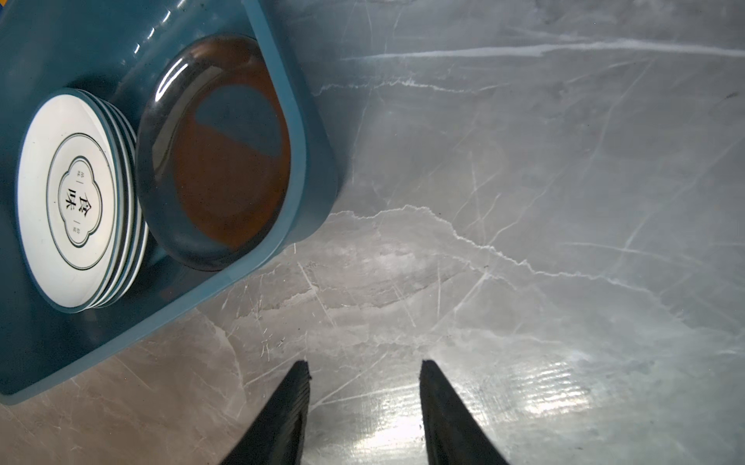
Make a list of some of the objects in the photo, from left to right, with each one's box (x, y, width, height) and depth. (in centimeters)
white plate: [16, 90, 108, 222]; 24.5 cm
white plate: [81, 91, 55, 216]; 20.4 cm
white plate: [100, 101, 48, 205]; 21.3 cm
dark glossy plate: [135, 35, 155, 235]; 19.4 cm

